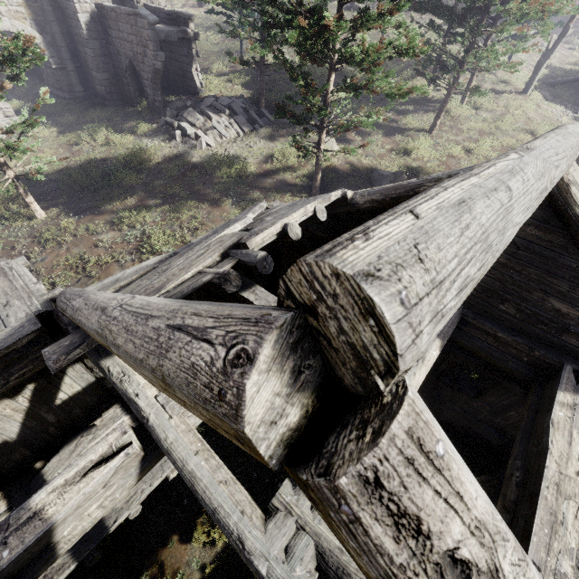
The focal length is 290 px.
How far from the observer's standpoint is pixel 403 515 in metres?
0.69

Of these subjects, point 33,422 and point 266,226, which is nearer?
point 266,226

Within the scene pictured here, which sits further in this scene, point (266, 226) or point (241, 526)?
point (266, 226)

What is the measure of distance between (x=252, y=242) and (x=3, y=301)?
4.22 meters

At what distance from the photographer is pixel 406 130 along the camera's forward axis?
1828 cm

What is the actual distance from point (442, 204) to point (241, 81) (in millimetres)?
25908

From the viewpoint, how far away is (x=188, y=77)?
1997cm

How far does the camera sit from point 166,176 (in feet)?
45.9

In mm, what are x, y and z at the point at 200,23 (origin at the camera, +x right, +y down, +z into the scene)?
(-10071, -30111, 32719)

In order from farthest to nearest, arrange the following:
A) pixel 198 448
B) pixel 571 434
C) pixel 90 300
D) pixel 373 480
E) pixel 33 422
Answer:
pixel 33 422
pixel 571 434
pixel 198 448
pixel 90 300
pixel 373 480

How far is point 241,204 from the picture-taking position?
12.4 m

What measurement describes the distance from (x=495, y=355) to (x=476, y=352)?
305 mm

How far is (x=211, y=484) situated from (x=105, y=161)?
17.9m

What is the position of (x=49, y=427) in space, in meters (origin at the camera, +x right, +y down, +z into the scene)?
(-4.55, 2.62, 5.49)

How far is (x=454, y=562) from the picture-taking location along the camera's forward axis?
2.31 feet

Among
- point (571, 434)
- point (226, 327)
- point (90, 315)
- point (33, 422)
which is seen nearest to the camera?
point (226, 327)

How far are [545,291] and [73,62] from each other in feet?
95.1

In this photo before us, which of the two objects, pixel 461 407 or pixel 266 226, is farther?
pixel 461 407

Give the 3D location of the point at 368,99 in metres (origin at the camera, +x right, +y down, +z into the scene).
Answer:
(5.68, -13.61, 20.78)

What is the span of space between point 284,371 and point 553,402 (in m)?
5.04

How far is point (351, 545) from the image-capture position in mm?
794

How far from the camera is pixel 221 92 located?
2034cm

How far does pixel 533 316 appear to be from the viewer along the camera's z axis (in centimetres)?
461
